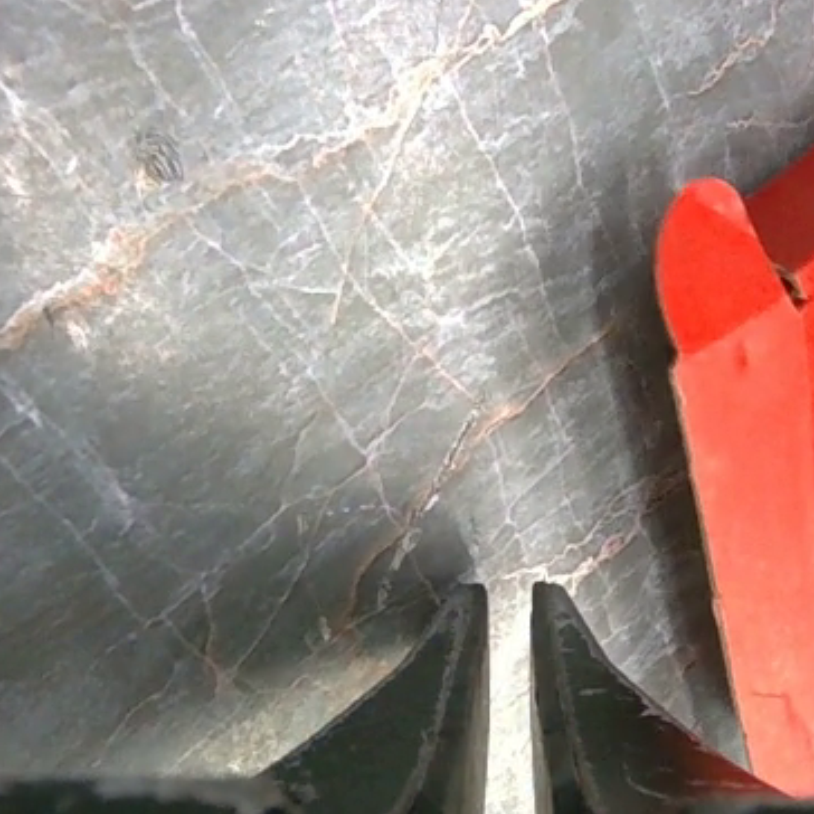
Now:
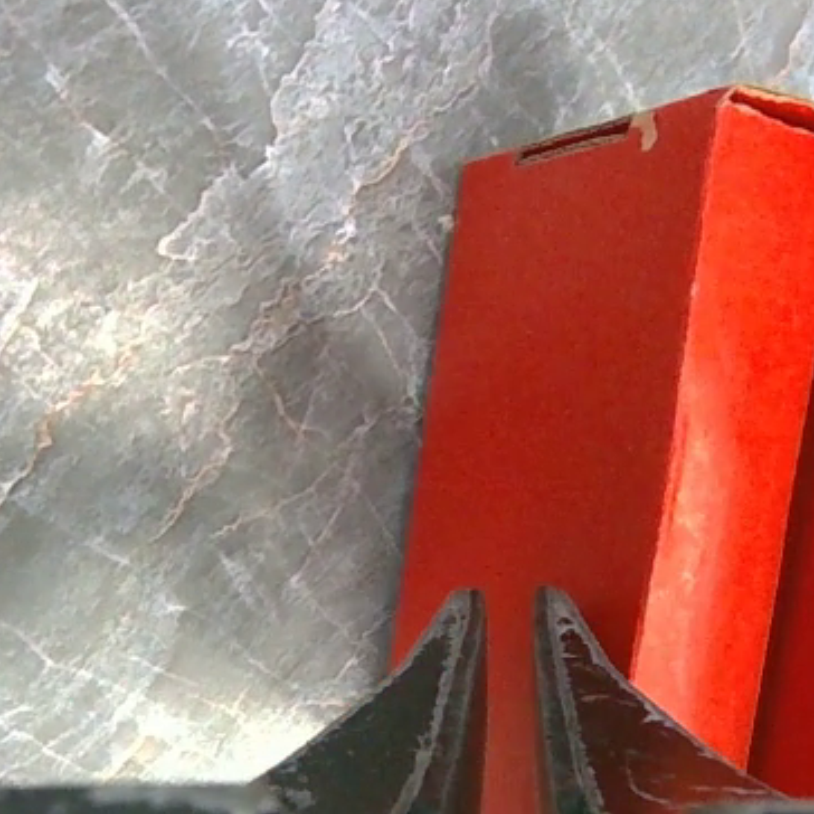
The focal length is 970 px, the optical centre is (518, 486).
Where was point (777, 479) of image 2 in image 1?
moved
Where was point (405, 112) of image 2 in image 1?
out of view
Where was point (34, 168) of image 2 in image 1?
out of view
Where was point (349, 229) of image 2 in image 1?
out of view
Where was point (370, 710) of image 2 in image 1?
on the gripper
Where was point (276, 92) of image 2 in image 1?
out of view
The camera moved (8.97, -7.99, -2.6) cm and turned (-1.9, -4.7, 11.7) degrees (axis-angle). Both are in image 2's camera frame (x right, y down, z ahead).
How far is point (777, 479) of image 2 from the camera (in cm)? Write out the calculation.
Same point in image 1: it moved, so can't triangulate
Depth by eye ≈ 14.7 cm
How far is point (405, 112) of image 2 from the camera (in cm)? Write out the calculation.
Same point in image 1: out of view, so can't triangulate
Depth by eye ≈ 18.5 cm
